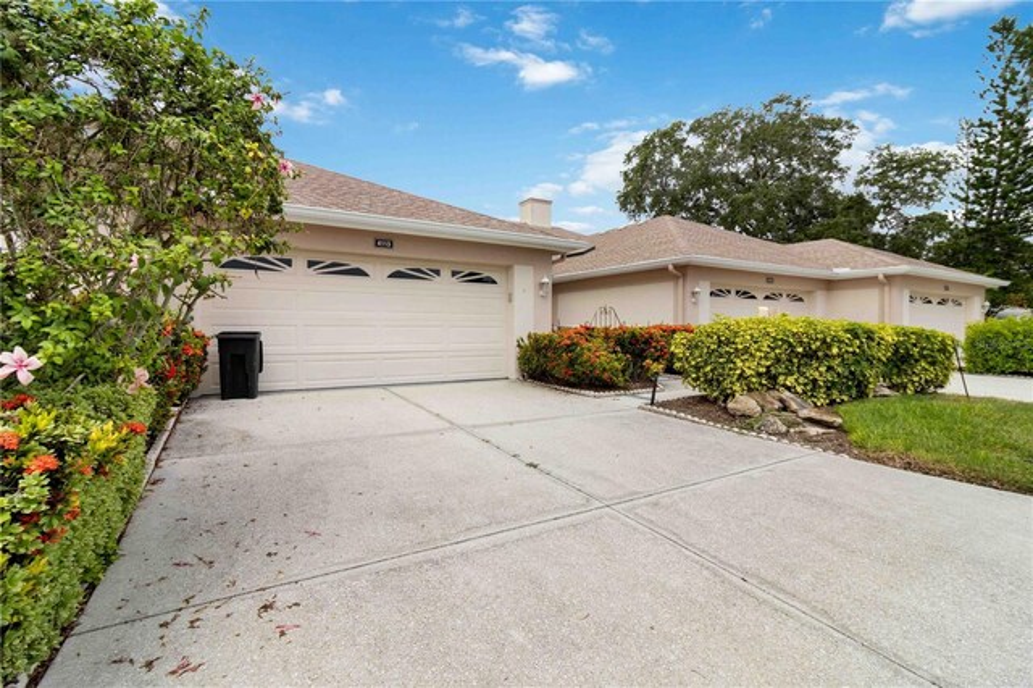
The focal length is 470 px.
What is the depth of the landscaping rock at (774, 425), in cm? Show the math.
Edge pixels: (759, 422), (788, 431)
Real size ≈ 34.8 cm
Size in pixels = √((788 − 759)² + (431 − 422)²) = 30 px
Distance = focal length × real size ÷ size in pixels = 470 × 34.8 ÷ 30 = 545.2 cm
